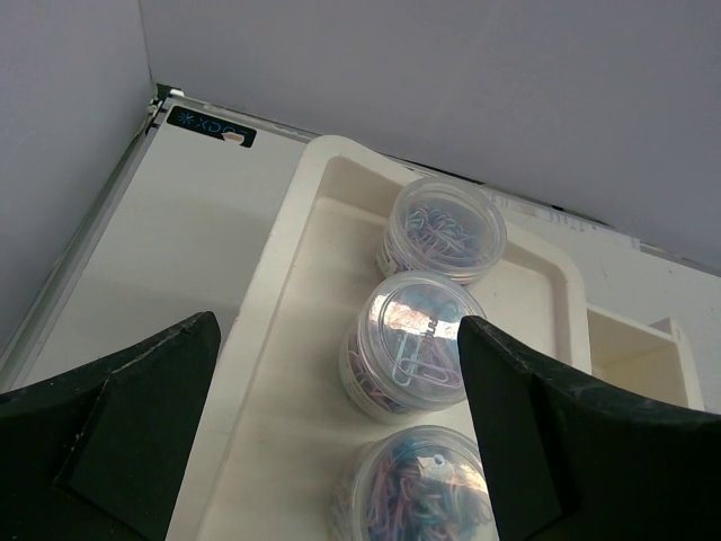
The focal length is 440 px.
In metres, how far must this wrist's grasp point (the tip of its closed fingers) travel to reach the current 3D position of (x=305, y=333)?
0.079

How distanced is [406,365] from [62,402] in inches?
4.88

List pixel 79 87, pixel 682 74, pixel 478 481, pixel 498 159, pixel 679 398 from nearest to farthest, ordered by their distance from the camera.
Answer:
1. pixel 478 481
2. pixel 679 398
3. pixel 79 87
4. pixel 682 74
5. pixel 498 159

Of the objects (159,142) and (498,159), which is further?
(498,159)

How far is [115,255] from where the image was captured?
467 mm

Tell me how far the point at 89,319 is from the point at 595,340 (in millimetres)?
453

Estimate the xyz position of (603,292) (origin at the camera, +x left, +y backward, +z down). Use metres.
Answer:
(-0.360, -0.629, 0.025)

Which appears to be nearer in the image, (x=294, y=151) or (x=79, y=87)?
(x=79, y=87)

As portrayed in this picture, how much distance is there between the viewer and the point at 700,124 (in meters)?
0.539

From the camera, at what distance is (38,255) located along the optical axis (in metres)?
0.451

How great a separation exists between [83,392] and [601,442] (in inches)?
3.44

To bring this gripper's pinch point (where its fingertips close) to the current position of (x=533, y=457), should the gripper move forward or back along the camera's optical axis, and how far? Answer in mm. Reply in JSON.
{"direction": "back", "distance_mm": 62}

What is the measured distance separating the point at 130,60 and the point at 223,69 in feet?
0.357

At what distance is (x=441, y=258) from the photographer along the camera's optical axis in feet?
0.699

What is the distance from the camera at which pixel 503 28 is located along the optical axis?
0.478m

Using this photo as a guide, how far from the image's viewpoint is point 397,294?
0.634ft

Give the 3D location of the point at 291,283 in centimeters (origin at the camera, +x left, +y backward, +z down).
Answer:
(3.2, -23.4, 0.5)

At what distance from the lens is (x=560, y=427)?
7.6 cm

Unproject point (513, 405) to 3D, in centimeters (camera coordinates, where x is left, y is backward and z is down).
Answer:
(-3.6, -9.9, 2.9)

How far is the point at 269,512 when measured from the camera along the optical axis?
7.33 inches

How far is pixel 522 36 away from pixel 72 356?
568 mm

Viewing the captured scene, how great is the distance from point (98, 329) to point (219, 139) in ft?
0.920

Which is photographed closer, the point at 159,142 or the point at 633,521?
the point at 633,521

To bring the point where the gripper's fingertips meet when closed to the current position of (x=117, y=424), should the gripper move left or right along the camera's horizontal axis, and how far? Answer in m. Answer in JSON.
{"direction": "left", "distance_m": 0.043}

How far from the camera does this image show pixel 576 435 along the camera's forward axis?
0.071m

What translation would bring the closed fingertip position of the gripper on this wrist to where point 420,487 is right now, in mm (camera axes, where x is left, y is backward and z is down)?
(-31, -13, 62)

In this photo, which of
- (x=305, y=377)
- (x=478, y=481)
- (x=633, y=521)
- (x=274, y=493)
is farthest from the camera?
(x=305, y=377)
